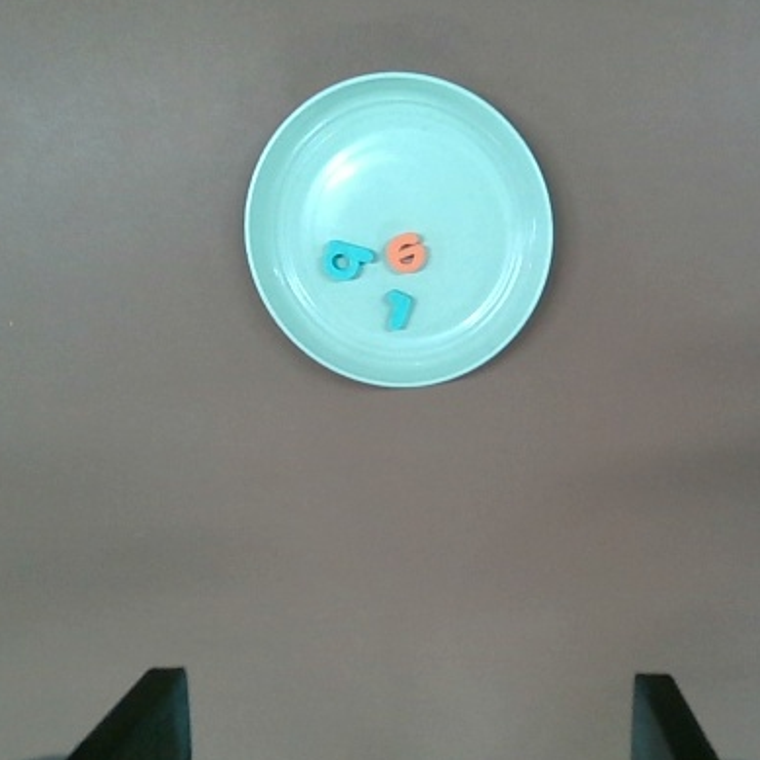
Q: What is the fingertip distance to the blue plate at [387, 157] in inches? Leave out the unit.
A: 15.9
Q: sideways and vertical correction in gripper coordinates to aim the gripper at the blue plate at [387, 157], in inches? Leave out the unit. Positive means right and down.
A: -1.5, -7.4
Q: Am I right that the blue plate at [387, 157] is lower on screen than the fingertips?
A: no
